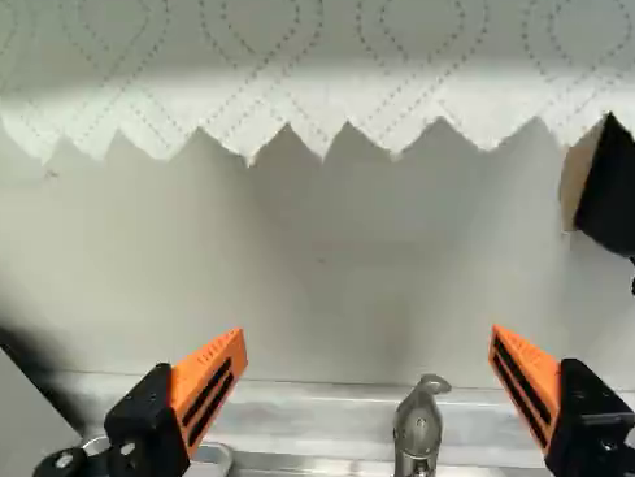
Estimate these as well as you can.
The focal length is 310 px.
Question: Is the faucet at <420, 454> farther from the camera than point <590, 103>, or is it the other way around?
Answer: The faucet at <420, 454>.

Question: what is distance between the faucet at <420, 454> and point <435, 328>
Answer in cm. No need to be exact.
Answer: ~14cm.

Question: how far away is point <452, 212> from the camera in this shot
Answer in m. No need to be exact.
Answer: ~0.28m.

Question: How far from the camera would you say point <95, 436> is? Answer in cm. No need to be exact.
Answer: ~50cm.

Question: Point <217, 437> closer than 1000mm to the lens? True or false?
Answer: True.

